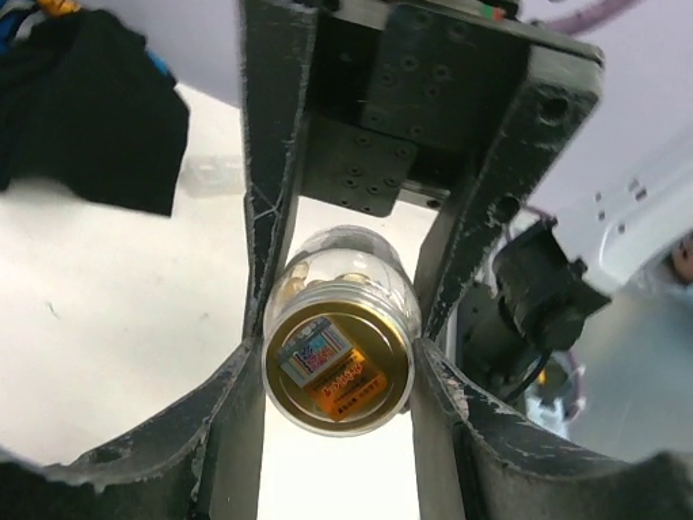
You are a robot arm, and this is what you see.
So which is further, the surface at x=578, y=179 or the surface at x=480, y=405?
(A) the surface at x=578, y=179 (B) the surface at x=480, y=405
(A)
How far is the surface at x=153, y=327 from me, looking through this camera?
(A) 62.7 inches (B) 25.2 inches (C) 39.8 inches (D) 16.0 inches
(D)
How far does the camera sit from the surface at x=79, y=397?
(A) 13.7 inches (B) 34.1 inches (C) 21.6 inches
(A)
From where this photo was taken, how far away is the surface at x=688, y=201?
(A) 14.1 inches (B) 20.8 inches
(A)
What is the distance between the camera and the surface at x=551, y=292?
(A) 15.7 inches (B) 1.5 inches (C) 3.3 inches (D) 7.2 inches
(A)
Work out how far the surface at x=342, y=342 is from the camera's viewpoint.
(A) 5.2 inches (B) 19.8 inches (C) 10.1 inches
(A)
Distance from the surface at x=342, y=342 to the surface at x=153, y=327?
(A) 46.5 inches (B) 6.3 inches (C) 12.3 inches (D) 24.0 inches
(C)
